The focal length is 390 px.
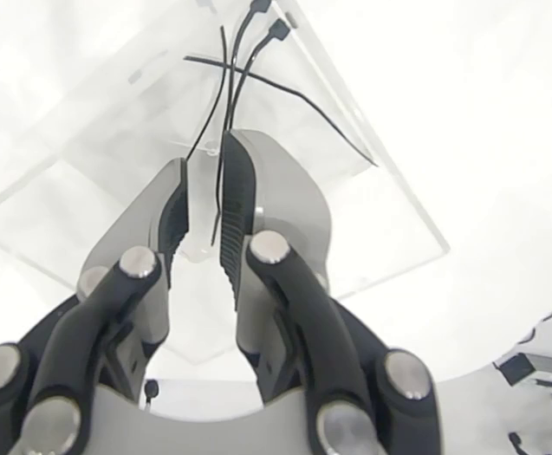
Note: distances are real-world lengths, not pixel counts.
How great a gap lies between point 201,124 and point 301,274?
0.07m

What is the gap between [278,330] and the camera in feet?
0.28

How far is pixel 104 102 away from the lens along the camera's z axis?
0.366 ft

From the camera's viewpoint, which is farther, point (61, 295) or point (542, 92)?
point (61, 295)

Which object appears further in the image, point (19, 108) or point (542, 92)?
point (542, 92)

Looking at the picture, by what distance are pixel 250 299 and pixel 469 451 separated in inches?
112.96

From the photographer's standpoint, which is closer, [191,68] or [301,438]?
[301,438]

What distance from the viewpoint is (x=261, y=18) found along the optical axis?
0.10 metres

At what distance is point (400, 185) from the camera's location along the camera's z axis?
161 mm

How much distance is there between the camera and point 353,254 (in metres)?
0.19

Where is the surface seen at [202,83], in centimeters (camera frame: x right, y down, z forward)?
(-2.4, -4.6, 11.5)

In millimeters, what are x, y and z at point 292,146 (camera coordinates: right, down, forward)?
(5, -30, 139)

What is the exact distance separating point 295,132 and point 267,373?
0.08m

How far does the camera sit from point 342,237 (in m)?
0.18

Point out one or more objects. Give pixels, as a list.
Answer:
- clear tray [84, 161]

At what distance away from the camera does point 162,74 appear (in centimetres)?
10.9

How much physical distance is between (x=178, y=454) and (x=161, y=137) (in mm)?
94

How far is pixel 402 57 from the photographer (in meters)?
0.12
